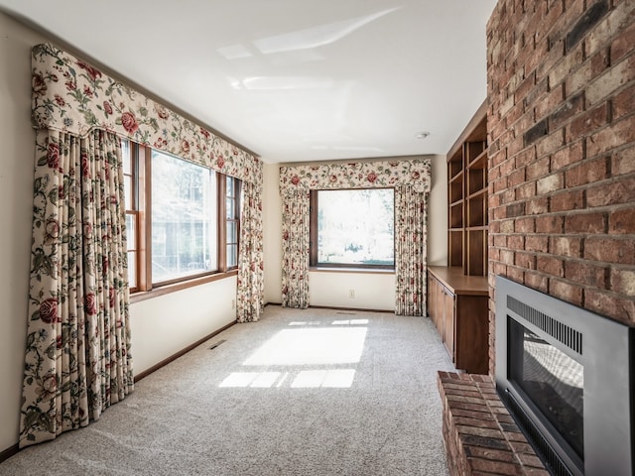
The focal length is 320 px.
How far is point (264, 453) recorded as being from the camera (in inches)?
72.1

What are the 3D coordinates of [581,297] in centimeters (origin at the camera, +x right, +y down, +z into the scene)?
(81, 18, 97)

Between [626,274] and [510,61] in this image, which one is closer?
[626,274]

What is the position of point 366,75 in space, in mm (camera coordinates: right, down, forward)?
(361, -1192, 2338)

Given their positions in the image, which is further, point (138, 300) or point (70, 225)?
point (138, 300)

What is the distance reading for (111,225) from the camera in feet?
7.66

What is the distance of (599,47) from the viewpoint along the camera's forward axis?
0.89 metres

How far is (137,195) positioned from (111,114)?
0.74 m

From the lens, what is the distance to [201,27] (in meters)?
1.79

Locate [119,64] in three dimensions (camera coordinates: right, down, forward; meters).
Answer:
(-1.39, -1.21, 2.23)

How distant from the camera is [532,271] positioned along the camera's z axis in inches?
51.3

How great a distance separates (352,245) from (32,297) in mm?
4038

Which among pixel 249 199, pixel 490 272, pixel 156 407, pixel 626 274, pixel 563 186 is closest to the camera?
pixel 626 274

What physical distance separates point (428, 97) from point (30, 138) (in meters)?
2.85

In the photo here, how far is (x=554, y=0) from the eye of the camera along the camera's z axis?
3.67ft

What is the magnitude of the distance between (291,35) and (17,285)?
217cm

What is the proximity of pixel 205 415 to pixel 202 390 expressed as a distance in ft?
1.24

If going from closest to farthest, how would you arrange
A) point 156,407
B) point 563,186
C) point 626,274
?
point 626,274, point 563,186, point 156,407

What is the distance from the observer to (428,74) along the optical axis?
7.63ft

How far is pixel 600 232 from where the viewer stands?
0.89 metres

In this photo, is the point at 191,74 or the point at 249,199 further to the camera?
the point at 249,199

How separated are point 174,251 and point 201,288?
22.3 inches

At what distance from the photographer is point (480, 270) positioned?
3742mm
